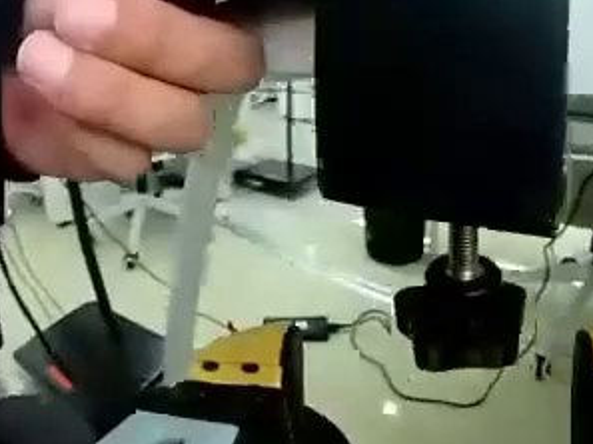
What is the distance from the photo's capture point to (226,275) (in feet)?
4.764

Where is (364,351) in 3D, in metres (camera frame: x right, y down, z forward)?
(0.153, 0.333, 1.050)

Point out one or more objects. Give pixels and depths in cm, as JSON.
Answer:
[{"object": "black fixture", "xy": [444, 67], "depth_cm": 6.7}, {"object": "black knob", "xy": [460, 325], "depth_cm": 9.8}]

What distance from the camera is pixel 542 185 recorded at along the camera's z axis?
2.51 inches

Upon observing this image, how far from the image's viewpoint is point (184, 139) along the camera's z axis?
0.363 feet

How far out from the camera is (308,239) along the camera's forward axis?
5.526ft

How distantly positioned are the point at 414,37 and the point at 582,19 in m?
0.030

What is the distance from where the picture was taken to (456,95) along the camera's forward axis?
68 mm

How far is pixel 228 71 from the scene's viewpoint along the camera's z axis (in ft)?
0.348

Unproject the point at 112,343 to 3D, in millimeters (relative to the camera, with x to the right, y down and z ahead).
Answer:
(-472, 310, 954)

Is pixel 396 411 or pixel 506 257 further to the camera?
pixel 506 257

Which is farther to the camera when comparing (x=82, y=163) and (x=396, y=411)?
(x=396, y=411)

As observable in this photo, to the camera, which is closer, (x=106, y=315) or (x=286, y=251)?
(x=106, y=315)

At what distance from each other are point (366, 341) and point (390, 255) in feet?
1.465

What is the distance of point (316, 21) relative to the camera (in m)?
0.080

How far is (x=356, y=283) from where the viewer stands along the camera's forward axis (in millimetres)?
1364

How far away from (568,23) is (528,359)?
3.476 feet

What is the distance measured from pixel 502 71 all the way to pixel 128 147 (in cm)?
9.6
